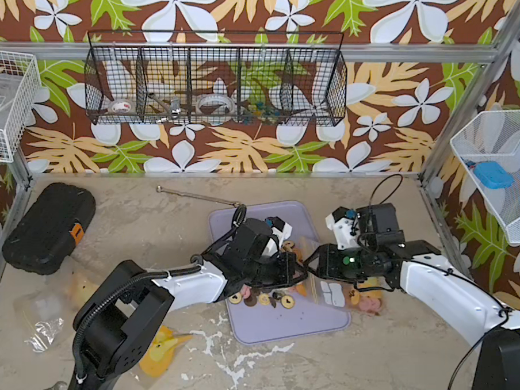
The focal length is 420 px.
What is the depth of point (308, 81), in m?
0.999
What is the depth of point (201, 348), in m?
0.911
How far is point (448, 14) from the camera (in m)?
0.902
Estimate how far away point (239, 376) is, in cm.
87.2
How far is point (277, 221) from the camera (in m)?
0.893
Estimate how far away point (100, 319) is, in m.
0.560
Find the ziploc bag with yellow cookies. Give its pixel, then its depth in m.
(35, 309), 0.935 m
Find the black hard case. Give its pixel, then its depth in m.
(54, 224), 1.038 m
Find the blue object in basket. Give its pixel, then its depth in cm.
(491, 174), 86.5 cm
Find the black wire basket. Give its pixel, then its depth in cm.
(275, 78), 98.8 cm
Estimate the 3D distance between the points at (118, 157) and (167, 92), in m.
0.292
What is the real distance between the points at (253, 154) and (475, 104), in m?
0.569
